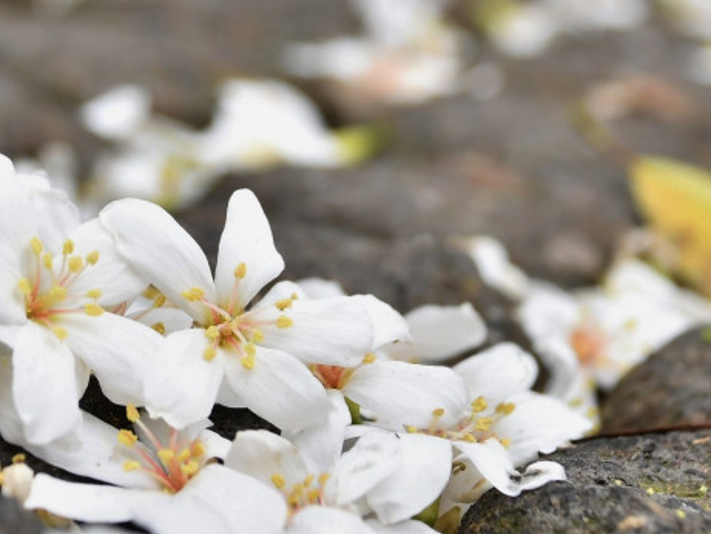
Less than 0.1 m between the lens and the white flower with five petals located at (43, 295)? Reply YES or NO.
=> NO
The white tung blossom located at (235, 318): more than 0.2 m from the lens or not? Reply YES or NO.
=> YES
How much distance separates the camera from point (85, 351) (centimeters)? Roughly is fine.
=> Its depth is about 24 cm.
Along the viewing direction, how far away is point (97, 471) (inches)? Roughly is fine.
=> That's 9 in.
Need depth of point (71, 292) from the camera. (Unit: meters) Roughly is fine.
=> The depth is 0.24 m.
